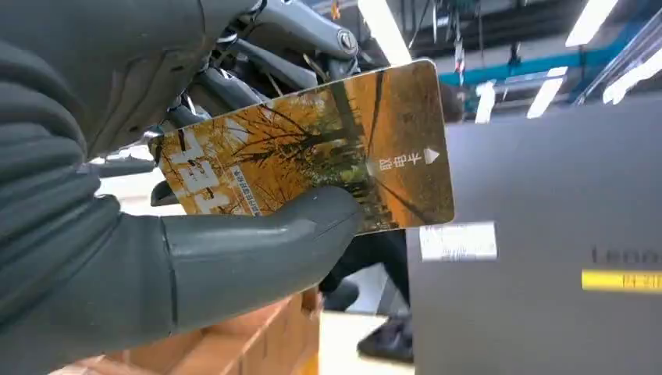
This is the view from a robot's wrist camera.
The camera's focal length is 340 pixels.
What depth does the camera see the spot at [295, 359] at (centimeters)? 27
